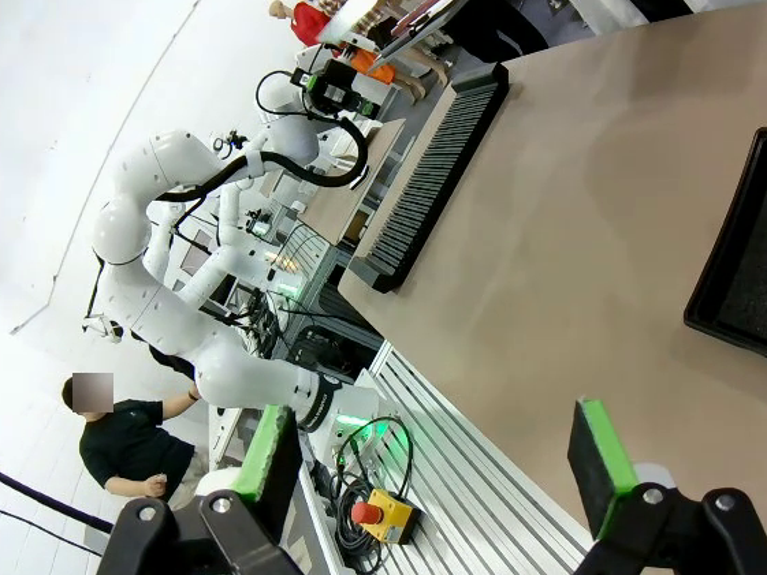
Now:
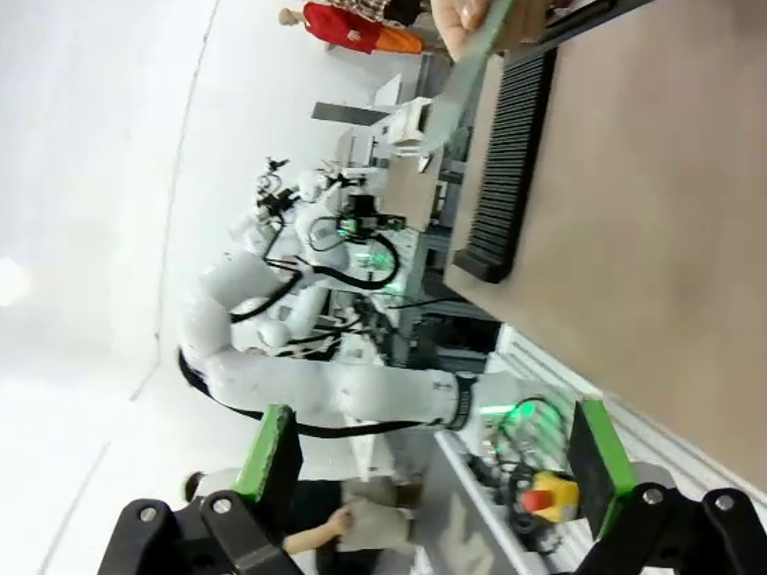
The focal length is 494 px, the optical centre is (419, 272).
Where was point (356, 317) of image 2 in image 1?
[246, 312]
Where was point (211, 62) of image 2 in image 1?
[192, 28]
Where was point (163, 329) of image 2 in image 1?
[62, 272]
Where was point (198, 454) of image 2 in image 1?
[61, 405]
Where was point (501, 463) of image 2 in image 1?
[342, 474]
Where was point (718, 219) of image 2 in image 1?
[601, 262]
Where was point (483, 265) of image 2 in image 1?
[376, 273]
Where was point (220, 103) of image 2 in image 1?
[187, 70]
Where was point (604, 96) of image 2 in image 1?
[532, 140]
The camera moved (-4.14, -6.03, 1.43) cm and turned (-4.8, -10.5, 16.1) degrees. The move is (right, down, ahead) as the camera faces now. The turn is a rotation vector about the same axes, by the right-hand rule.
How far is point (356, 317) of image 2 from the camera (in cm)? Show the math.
Match in image 1: (246, 312)
Lens distortion: too large to triangulate
Estimated depth ≈ 266.6 cm
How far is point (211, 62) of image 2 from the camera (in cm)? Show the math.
Match in image 1: (192, 28)
Lens distortion: too large to triangulate
Estimated depth ≈ 444.1 cm
